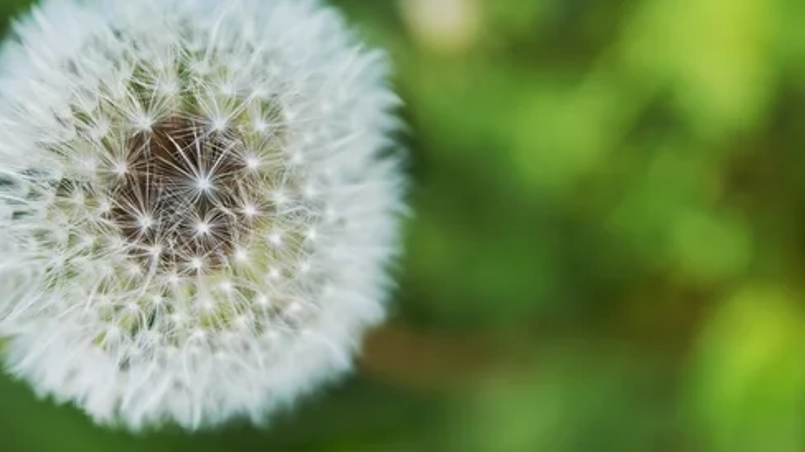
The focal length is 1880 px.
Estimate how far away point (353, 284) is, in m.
0.180
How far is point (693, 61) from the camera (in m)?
0.229
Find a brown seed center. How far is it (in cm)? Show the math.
Position in the image: (182, 195)
Endpoints: (180, 271), (183, 116)
Size in pixels = sqrt((183 - 180)^2 + (271 - 116)^2) = 155 px
Real size: about 1.4 cm
Distance from the camera = focal length * real size / size in pixels = 1880 * 1.4 / 155 = 17.0 cm
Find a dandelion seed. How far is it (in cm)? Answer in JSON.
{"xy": [177, 195], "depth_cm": 17.0}
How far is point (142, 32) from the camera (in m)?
0.177
